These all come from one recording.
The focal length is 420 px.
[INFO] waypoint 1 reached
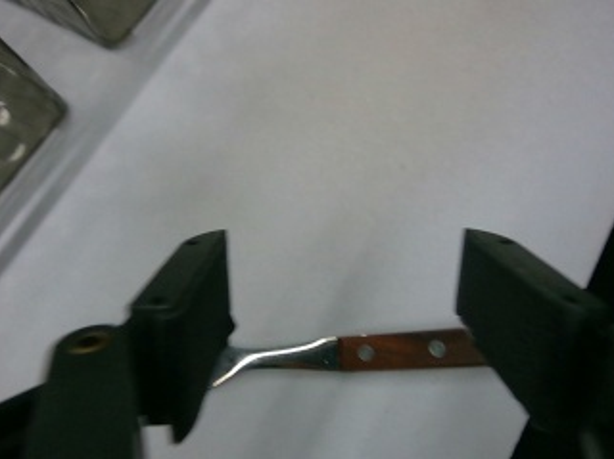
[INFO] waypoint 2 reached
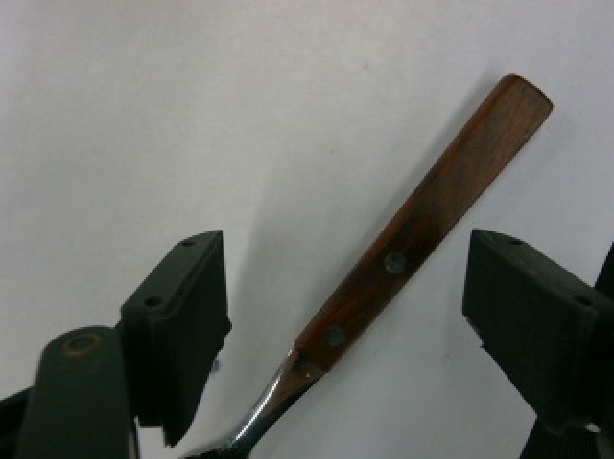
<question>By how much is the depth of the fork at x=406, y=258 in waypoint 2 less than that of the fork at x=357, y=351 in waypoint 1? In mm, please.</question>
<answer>40</answer>
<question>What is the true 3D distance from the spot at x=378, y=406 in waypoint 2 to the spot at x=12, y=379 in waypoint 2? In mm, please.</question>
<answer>113</answer>
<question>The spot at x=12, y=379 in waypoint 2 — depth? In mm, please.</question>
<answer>128</answer>
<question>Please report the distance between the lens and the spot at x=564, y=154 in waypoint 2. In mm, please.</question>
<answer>121</answer>
